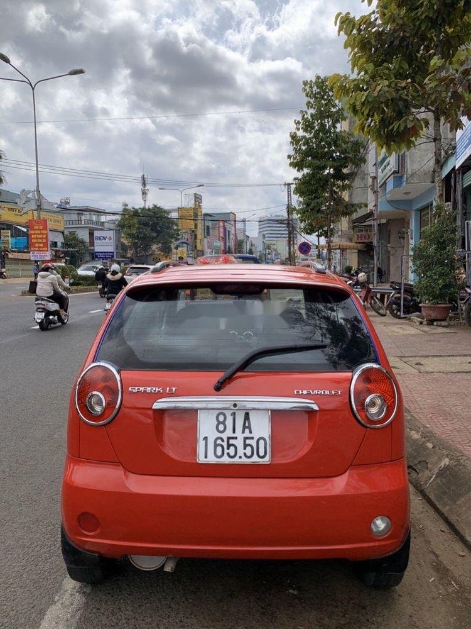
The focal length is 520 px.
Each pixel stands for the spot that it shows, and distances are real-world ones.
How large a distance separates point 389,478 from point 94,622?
1.41 meters

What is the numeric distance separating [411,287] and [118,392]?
11.7 meters

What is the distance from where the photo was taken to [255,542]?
208cm

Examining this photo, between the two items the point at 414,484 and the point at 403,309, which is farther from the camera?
the point at 403,309

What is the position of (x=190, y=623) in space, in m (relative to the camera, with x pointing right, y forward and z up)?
(-0.19, 2.25, -1.34)

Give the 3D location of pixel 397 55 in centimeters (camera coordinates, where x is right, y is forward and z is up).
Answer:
(204, 652, 325)

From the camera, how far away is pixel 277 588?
251 cm

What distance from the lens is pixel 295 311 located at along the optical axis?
8.16 ft

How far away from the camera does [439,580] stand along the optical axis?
2.62 m

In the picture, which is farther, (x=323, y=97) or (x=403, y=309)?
(x=323, y=97)

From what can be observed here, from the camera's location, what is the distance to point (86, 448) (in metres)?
2.19

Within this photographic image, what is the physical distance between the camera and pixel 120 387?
86.3 inches

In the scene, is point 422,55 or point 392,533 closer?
point 392,533

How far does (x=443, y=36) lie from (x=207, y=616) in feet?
21.4

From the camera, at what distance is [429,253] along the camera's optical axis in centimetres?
1027

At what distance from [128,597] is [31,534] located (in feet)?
2.97

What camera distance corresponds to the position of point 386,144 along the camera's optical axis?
5.97m

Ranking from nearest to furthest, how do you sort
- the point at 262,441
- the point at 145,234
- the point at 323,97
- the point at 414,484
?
the point at 262,441
the point at 414,484
the point at 323,97
the point at 145,234

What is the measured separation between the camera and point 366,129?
614 cm

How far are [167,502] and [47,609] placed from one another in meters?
0.85

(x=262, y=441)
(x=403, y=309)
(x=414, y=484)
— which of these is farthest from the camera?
(x=403, y=309)

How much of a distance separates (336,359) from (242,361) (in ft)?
1.37

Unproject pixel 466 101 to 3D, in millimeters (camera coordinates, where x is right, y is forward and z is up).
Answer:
(2016, 4535, 1857)
